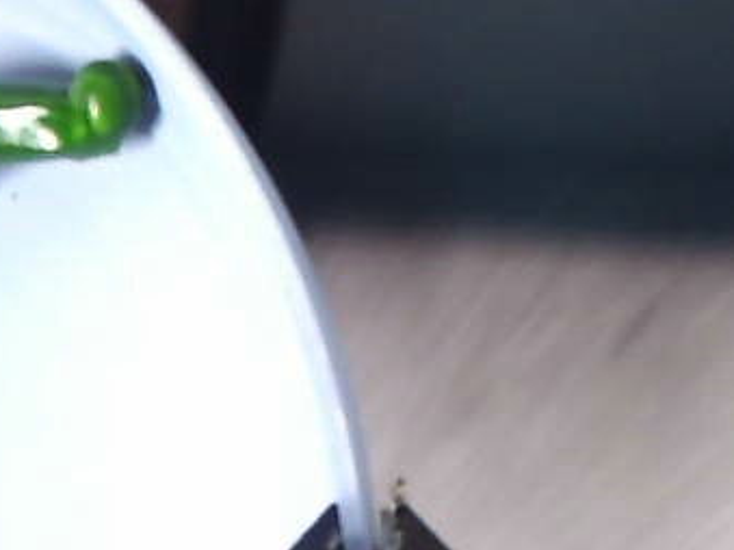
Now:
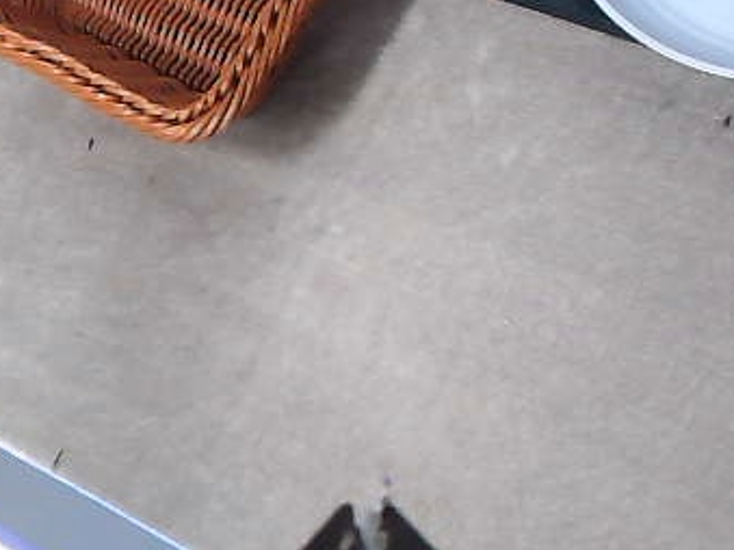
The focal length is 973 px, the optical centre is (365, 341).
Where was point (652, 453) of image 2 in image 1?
out of view
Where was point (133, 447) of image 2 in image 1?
out of view
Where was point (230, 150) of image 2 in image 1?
hidden
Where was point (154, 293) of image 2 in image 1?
out of view
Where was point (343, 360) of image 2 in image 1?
out of view
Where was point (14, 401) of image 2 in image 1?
out of view
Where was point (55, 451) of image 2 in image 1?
out of view
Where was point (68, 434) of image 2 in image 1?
out of view
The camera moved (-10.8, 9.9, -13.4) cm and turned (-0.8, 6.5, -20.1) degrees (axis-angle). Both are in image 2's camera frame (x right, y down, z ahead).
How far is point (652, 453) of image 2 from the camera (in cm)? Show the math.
Match in image 1: out of view, so can't triangulate
Estimated depth ≈ 37.2 cm
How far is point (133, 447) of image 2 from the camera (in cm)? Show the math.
Match in image 1: out of view, so can't triangulate
Estimated depth ≈ 45.1 cm
